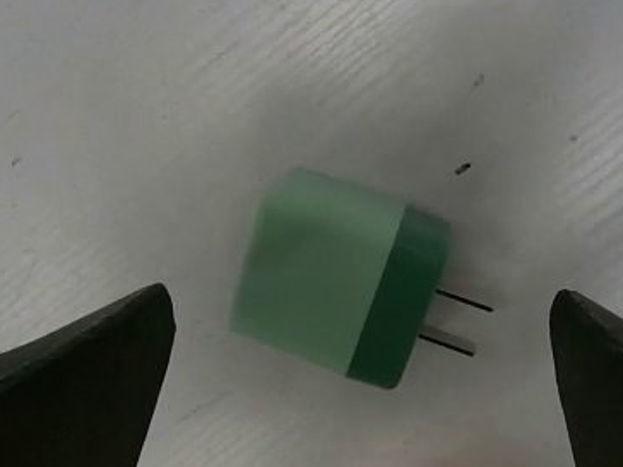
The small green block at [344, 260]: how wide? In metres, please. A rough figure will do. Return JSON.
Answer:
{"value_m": 0.04}
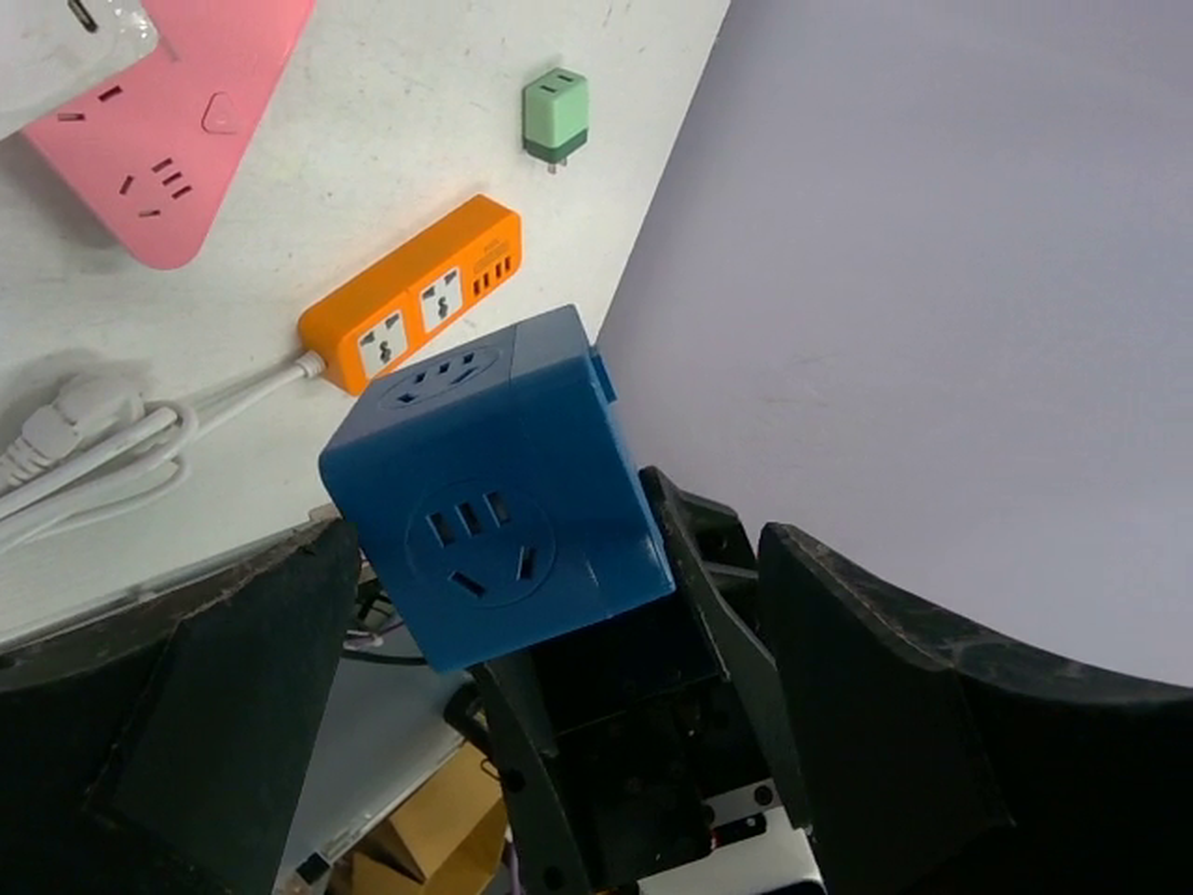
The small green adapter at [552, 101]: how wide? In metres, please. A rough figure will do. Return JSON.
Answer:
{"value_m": 0.04}
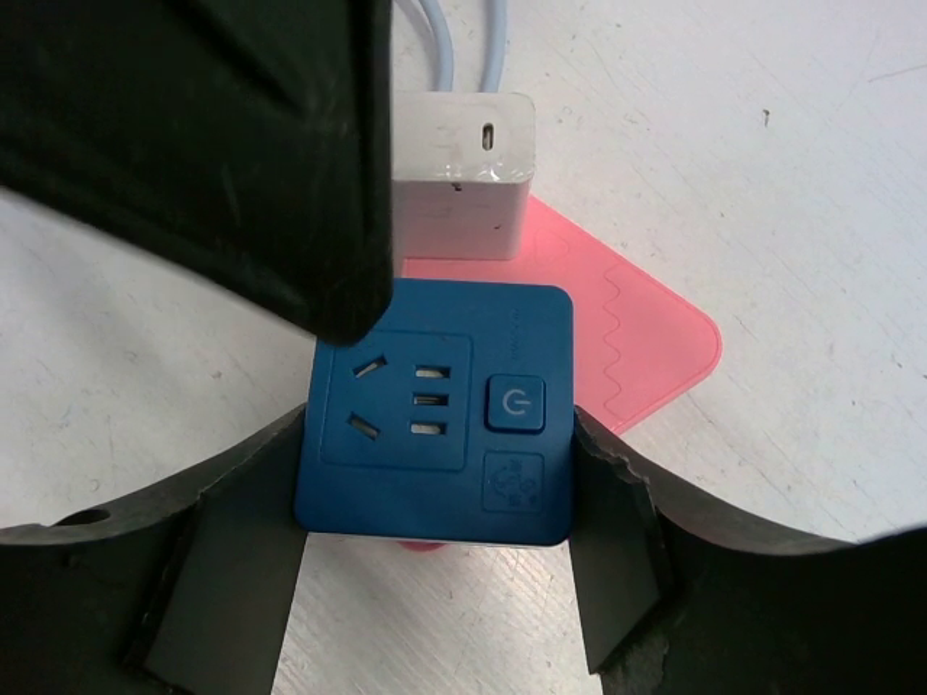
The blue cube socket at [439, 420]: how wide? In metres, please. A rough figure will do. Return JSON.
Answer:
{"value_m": 0.06}
